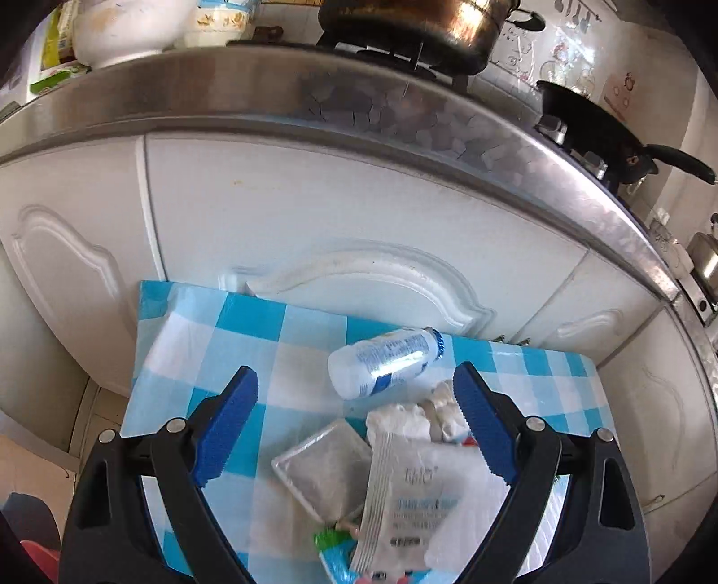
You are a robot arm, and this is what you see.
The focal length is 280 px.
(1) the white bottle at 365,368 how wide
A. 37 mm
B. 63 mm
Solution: A. 37 mm
